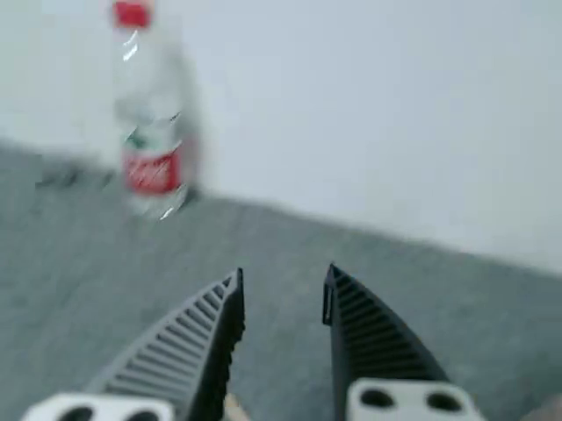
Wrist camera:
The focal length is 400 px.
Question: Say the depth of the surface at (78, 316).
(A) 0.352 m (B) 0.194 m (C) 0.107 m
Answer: (A)

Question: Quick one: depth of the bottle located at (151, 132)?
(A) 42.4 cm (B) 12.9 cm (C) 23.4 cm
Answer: (A)

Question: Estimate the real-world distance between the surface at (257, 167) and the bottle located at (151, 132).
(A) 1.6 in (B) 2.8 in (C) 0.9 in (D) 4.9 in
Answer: (D)

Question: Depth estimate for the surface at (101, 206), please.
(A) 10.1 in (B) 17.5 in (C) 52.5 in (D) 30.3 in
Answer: (B)

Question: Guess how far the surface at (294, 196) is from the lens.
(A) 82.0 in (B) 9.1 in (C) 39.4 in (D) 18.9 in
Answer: (D)

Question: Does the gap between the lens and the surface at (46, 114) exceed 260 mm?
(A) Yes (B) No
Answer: (A)

